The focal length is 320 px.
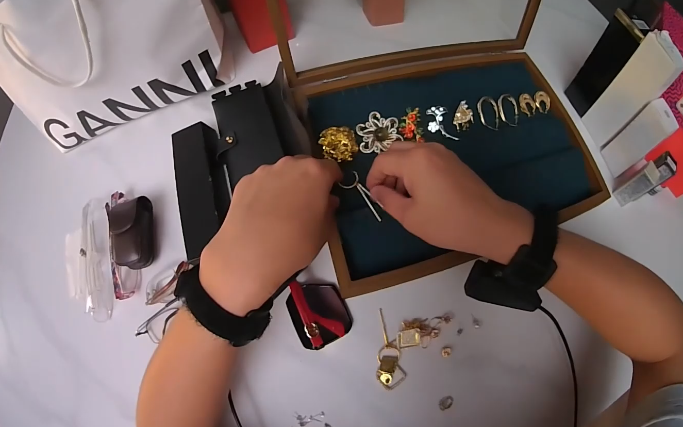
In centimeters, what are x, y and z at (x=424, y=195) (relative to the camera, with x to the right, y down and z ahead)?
(6.3, -1.3, 23.5)

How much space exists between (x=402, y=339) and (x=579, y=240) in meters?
0.19

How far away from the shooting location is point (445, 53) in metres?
0.36

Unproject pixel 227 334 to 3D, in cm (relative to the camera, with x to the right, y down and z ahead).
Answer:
(-7.3, 7.9, 18.6)

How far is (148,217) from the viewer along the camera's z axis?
32.4 centimetres

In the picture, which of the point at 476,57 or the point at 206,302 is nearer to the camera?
the point at 206,302

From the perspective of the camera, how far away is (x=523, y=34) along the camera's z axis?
13.87 inches

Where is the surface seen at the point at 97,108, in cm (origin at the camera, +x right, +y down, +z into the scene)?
(-33.8, -14.1, 32.4)

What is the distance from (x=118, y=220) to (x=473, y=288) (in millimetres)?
379

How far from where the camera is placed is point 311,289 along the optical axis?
310mm

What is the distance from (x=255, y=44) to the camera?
0.42 m

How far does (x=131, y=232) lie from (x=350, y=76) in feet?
1.05

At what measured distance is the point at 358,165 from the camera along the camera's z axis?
33.4cm

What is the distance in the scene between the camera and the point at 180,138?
34.8 cm

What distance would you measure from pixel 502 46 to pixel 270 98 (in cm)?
34.0

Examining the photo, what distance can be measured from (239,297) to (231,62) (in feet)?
1.29

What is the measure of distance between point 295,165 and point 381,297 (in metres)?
0.16

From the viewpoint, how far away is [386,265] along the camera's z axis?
299 mm

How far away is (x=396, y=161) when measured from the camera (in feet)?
0.83
